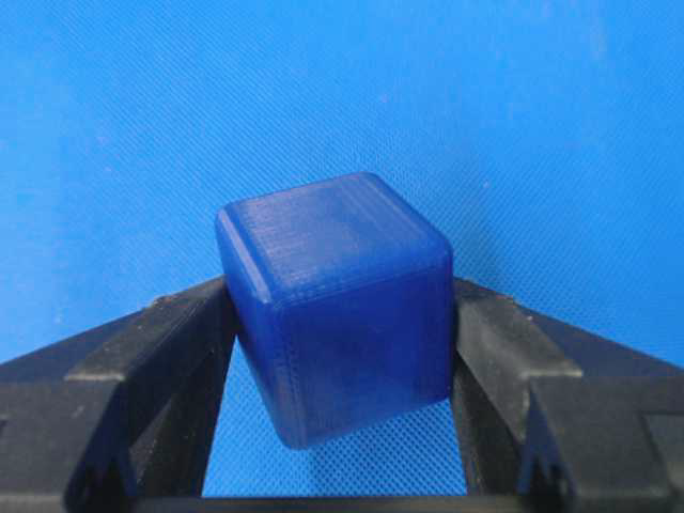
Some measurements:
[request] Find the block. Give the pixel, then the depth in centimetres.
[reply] [337, 306], 11.7 cm
